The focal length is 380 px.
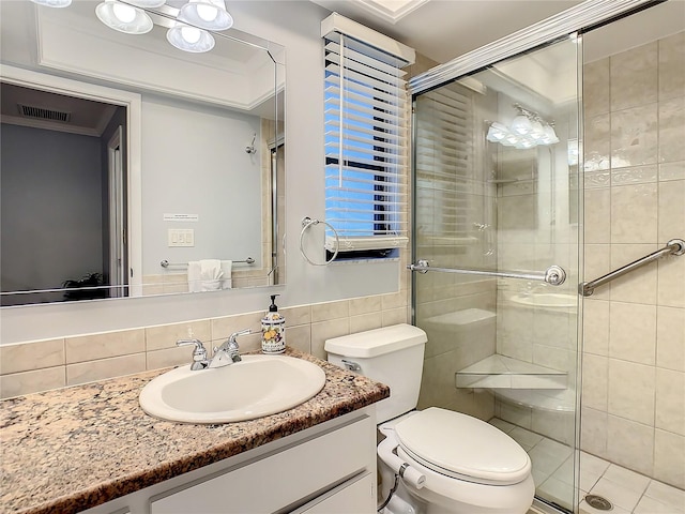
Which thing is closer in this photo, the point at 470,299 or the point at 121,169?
the point at 121,169

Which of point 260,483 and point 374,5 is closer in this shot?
point 260,483

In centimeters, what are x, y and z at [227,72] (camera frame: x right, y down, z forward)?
(-41, -66, 136)

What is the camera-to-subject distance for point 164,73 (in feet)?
4.07

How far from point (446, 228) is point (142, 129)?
55.7 inches

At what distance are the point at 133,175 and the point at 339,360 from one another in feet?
3.27

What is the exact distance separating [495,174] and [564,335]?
80 centimetres

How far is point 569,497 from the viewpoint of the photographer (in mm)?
1596

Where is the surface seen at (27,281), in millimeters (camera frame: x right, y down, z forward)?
(-840, 64, 1021)

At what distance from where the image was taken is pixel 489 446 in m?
1.39

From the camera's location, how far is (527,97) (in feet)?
5.38

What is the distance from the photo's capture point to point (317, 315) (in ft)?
5.21

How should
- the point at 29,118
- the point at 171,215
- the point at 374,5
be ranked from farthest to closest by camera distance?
the point at 374,5, the point at 171,215, the point at 29,118

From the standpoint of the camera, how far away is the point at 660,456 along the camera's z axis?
194 cm

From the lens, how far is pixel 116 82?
45.5 inches

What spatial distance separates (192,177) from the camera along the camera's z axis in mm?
1287

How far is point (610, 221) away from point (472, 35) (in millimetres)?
1223

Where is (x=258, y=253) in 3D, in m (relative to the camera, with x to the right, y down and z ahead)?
(-0.32, -0.01, 1.44)

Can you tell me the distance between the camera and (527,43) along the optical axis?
1.53m

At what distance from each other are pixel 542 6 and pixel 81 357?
2126 mm

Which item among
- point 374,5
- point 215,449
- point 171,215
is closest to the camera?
point 215,449

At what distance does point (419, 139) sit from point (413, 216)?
1.31ft

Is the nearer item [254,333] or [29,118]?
[29,118]
